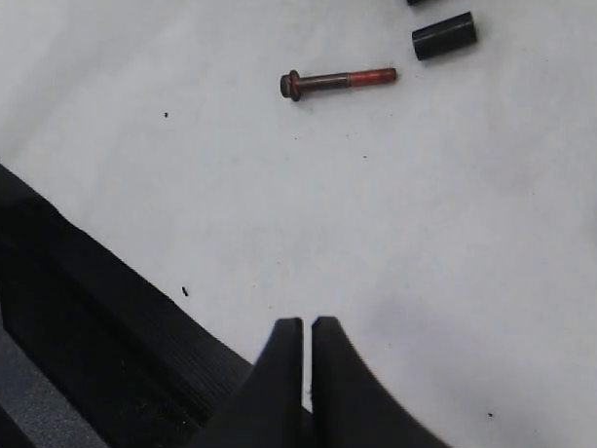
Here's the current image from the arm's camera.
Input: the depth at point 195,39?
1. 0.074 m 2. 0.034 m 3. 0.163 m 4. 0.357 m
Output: 4
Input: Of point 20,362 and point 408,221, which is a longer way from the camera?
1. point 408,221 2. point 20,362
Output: 2
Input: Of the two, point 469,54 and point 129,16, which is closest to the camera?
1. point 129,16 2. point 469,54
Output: 2
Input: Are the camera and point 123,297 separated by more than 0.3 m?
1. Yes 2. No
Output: 1
